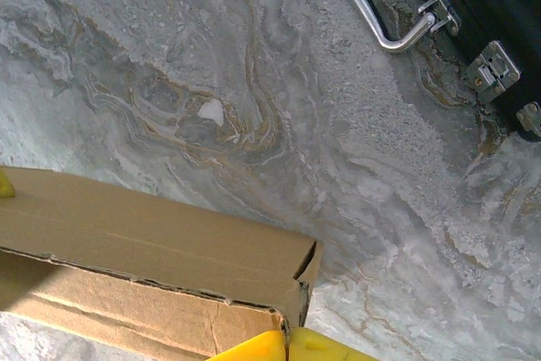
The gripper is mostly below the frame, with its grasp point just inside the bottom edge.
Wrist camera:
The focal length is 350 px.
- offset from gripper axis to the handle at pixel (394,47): 7.6 cm right and 7.5 cm up
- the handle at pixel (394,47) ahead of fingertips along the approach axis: 19.4 cm
